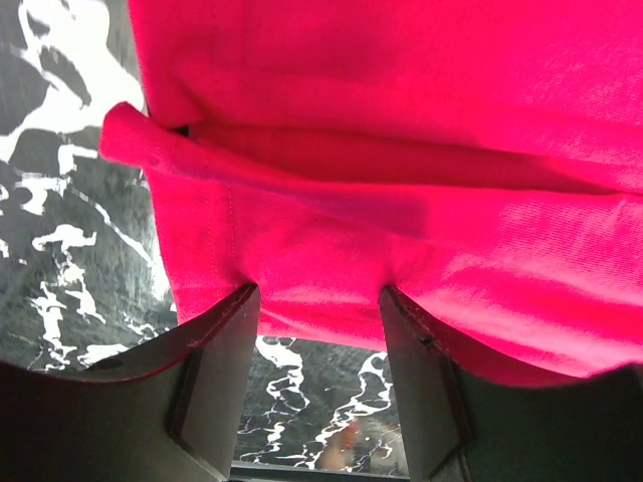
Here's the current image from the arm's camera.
In the photo, the red cloth at column 438, row 150 is found to the right of the gripper.
The fingertips would draw level with the red cloth at column 438, row 150 after a forward move of 0.007 meters.
